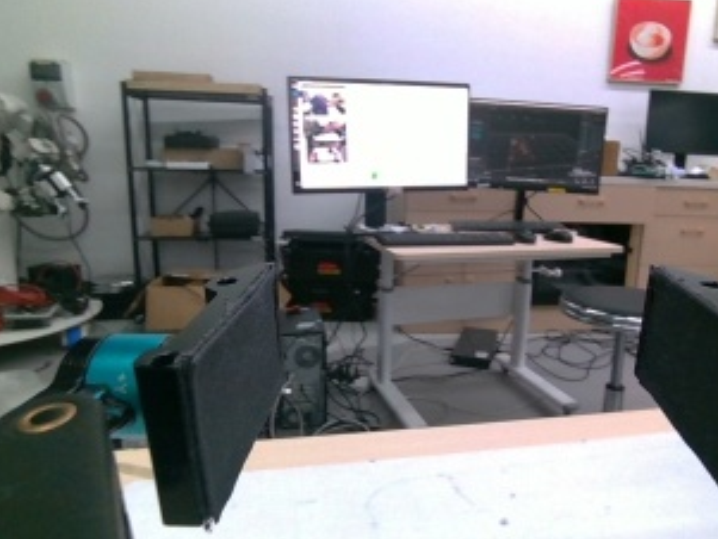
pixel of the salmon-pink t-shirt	Not visible
can see the wooden cabinets	Yes
